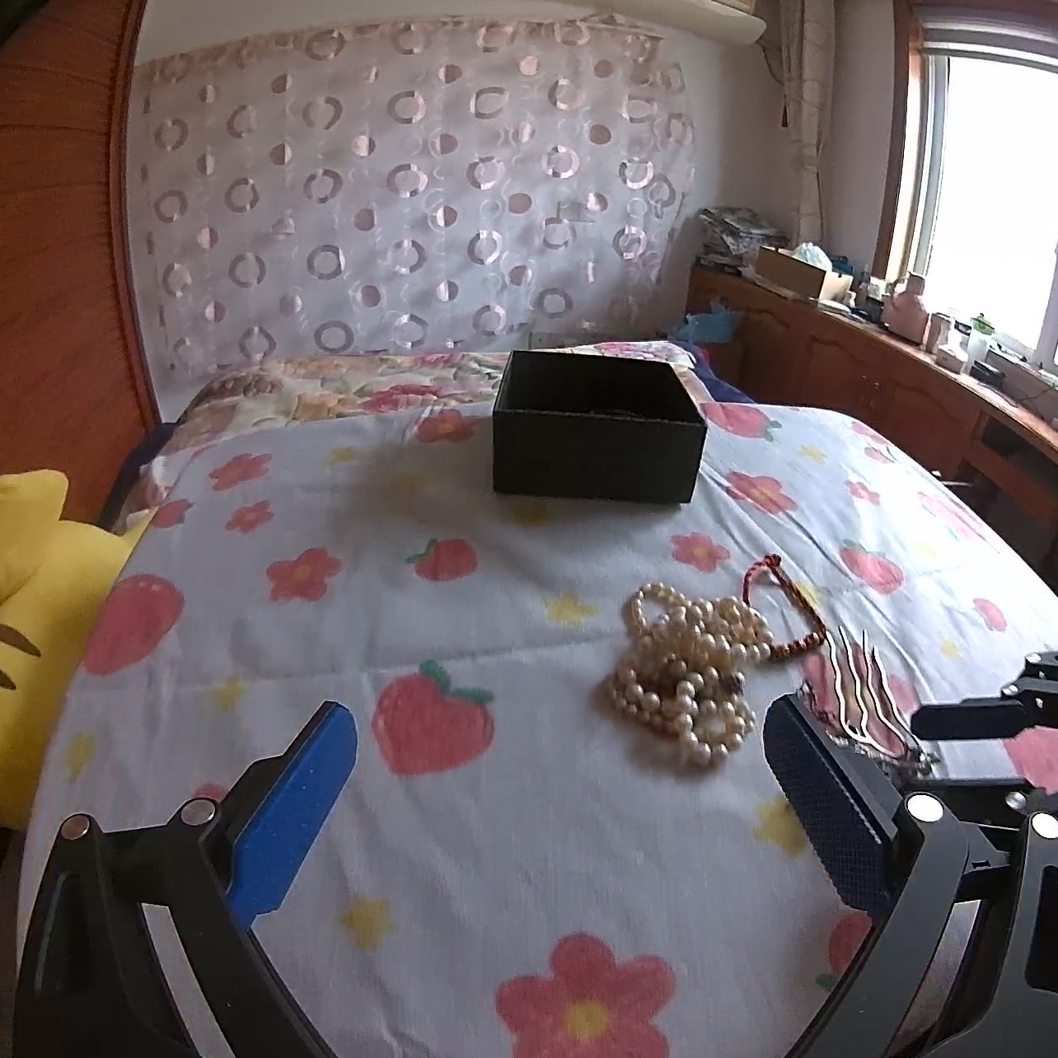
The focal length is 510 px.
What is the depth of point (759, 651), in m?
0.21
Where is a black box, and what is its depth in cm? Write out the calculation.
Location: (582, 425)
Edges: (493, 420), (705, 435)
Apparent size = √((705 − 493)² + (435 − 420)²) = 213 px
Real size ≈ 12.4 cm
Depth = focal length × real size / apparent size = 510 × 12.4 / 213 = 29.7 cm
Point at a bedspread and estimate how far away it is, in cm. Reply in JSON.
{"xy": [518, 887], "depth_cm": 14.1}
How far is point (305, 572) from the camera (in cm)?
24.8
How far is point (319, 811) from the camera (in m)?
0.09
